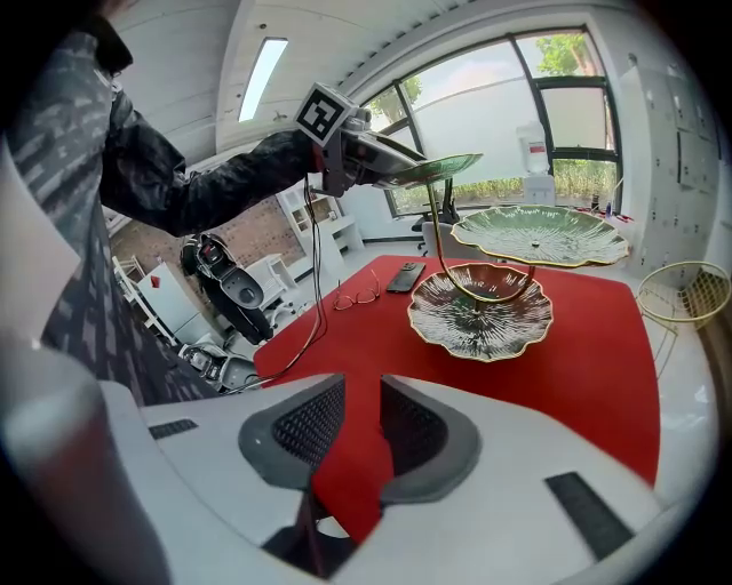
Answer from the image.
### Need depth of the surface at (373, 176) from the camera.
0.241 m

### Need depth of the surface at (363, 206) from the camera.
3.308 m

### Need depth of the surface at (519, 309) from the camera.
0.239 m

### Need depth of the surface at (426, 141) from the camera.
2.043 m

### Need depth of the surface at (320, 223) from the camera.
3.451 m

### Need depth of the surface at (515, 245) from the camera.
0.142 m

